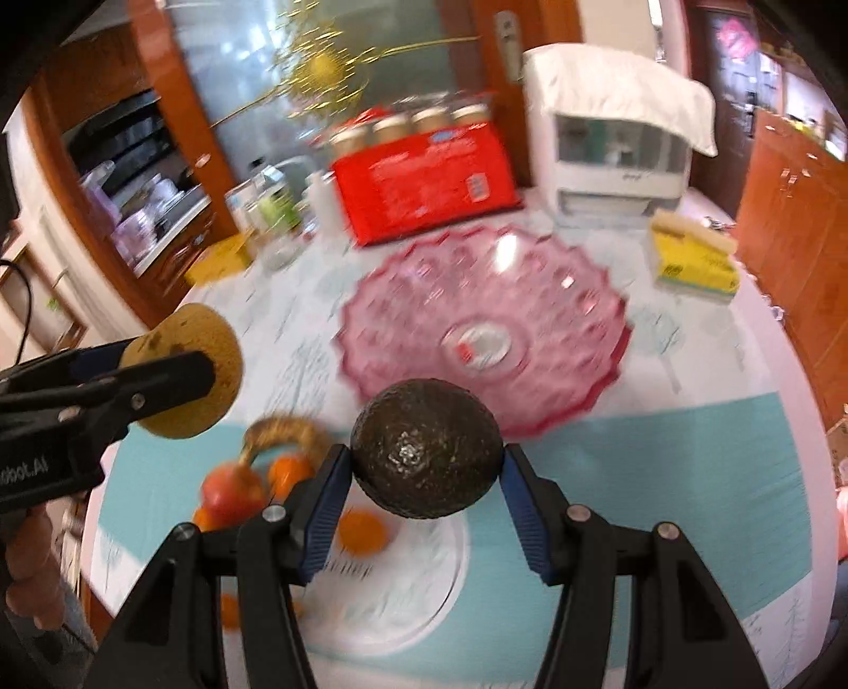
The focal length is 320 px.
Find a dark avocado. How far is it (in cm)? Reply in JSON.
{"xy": [425, 443], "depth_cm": 10.2}
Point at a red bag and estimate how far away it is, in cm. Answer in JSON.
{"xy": [411, 185], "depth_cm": 44.5}
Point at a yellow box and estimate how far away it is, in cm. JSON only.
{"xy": [228, 257], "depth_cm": 56.6}
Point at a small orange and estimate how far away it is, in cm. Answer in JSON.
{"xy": [363, 534], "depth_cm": 22.0}
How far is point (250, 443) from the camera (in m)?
0.302
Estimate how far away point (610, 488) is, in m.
0.227
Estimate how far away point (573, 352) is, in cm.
28.2
